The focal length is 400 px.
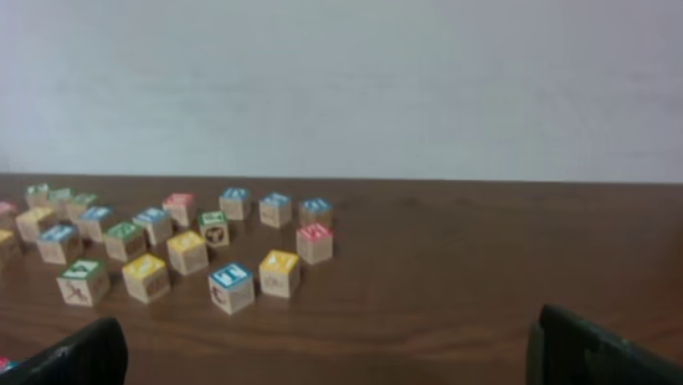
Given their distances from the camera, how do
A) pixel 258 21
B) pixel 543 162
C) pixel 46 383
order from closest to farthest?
pixel 46 383 → pixel 258 21 → pixel 543 162

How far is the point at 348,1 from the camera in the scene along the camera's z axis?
1.762 feet

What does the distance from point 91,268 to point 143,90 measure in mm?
317

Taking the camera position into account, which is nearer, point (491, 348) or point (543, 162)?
point (491, 348)

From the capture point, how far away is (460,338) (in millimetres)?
339

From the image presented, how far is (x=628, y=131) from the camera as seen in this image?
62.1 centimetres

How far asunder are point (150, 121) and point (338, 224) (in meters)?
0.335

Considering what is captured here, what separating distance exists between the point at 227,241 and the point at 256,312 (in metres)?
0.122

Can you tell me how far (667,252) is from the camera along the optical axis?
0.470 meters

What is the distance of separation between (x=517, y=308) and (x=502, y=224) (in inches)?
6.50

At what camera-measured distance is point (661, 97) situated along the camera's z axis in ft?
1.977

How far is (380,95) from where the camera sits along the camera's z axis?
59.0cm

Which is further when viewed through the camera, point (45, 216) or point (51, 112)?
point (51, 112)

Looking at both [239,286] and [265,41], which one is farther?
[265,41]

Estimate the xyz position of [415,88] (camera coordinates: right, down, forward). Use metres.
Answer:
(0.105, -0.148, 0.587)

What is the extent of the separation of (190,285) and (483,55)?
482mm

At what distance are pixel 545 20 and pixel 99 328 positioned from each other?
629 mm

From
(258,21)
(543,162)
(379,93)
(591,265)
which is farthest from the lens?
(543,162)

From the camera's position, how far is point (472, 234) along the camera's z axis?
0.496 m

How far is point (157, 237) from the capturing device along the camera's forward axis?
45.2cm

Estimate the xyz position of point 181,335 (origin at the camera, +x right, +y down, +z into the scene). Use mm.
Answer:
(-136, 122, 332)

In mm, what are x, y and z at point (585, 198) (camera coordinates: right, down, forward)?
(350, 8, 594)

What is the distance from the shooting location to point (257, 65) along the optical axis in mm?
568
